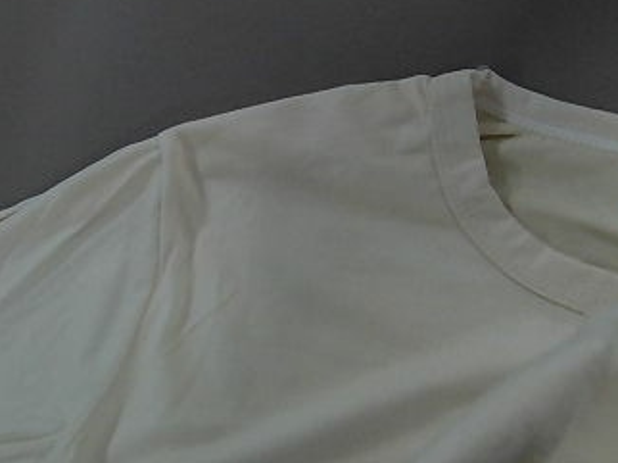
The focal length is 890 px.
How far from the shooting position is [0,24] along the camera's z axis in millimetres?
421

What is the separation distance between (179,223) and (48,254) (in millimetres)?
61

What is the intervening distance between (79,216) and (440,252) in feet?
0.510

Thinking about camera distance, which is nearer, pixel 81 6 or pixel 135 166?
pixel 135 166

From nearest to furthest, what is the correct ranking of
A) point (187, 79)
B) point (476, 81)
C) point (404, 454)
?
point (404, 454) → point (476, 81) → point (187, 79)

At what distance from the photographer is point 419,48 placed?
0.376 m

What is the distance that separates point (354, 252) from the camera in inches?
14.17

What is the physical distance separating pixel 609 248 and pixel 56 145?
0.782 feet

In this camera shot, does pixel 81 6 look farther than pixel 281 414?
Yes

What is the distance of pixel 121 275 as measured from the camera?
376 mm

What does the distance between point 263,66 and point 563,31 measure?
0.126 metres

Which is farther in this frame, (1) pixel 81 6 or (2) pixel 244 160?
(1) pixel 81 6

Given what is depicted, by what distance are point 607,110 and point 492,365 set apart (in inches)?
4.32

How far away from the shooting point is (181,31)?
1.313ft

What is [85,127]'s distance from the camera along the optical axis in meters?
0.398

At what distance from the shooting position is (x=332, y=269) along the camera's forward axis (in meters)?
0.360

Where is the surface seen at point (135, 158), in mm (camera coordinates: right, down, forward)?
(-76, -32, 384)

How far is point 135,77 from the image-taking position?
0.400m

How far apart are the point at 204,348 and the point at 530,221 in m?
0.138

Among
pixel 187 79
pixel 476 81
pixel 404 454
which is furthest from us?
pixel 187 79

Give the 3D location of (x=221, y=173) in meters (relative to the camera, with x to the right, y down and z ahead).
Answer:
(-0.037, -0.025, 0.378)

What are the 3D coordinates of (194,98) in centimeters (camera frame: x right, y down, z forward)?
(-5.1, -5.9, 39.1)

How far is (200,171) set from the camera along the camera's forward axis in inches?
14.96
